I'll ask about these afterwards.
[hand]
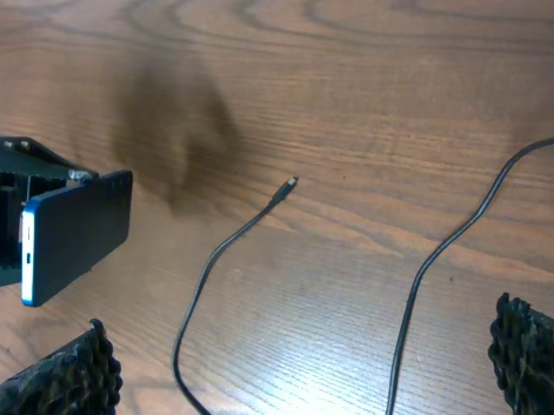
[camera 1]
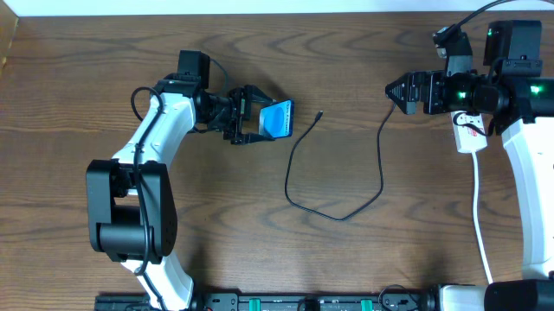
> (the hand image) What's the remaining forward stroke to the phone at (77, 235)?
~18.2 cm
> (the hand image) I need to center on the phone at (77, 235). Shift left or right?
left
